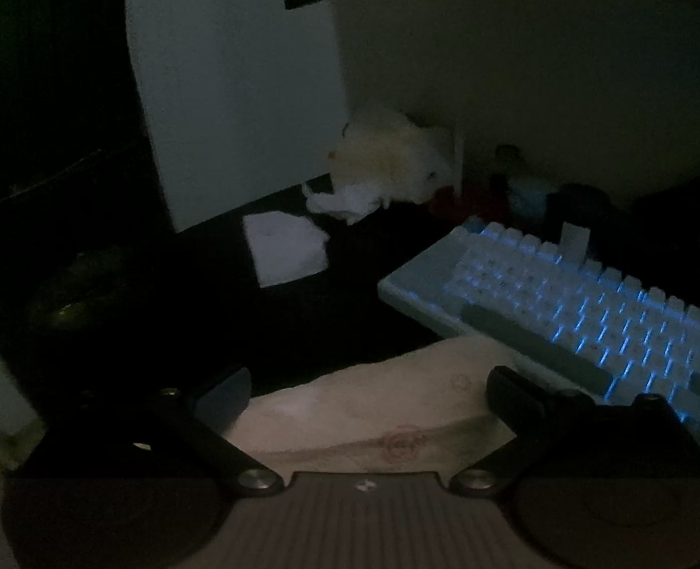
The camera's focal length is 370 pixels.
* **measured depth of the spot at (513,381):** 4.5 inches
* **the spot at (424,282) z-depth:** 11.9 inches
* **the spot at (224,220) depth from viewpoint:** 20.6 inches
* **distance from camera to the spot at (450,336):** 10.3 inches
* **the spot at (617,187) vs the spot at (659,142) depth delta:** 2.8 inches
